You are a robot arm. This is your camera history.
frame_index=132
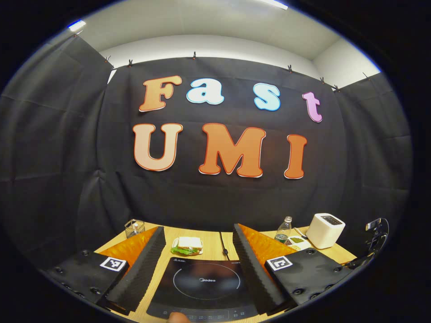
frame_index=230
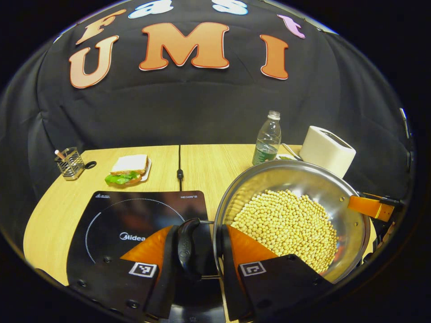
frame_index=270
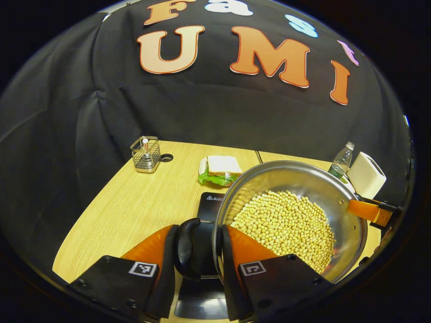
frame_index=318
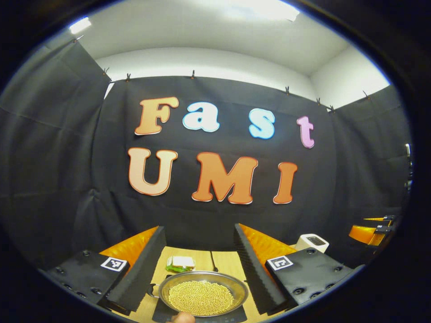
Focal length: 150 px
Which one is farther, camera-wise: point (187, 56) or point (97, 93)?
point (187, 56)
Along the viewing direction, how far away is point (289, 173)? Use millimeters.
951 millimeters
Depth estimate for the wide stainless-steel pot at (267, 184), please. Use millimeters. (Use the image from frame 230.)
247 millimeters
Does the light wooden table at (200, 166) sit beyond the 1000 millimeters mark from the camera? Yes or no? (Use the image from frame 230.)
no
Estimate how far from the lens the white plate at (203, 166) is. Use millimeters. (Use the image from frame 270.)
492 millimeters
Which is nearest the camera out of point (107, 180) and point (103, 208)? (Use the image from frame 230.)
point (103, 208)
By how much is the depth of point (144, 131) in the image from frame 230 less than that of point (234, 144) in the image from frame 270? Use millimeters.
128 millimeters
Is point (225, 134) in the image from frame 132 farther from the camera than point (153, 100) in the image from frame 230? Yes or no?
yes
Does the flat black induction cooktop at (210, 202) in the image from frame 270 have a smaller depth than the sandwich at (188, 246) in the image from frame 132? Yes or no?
yes
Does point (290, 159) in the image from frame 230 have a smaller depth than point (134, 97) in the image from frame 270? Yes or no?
yes
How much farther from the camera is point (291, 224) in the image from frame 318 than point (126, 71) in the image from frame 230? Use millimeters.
473 millimeters
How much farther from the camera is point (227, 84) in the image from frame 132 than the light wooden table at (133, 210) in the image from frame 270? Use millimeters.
581 millimeters
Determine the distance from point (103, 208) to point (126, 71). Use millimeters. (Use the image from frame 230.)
637 millimeters
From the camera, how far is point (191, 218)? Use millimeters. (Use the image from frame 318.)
850 millimeters
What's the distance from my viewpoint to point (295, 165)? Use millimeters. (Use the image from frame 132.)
880 millimeters
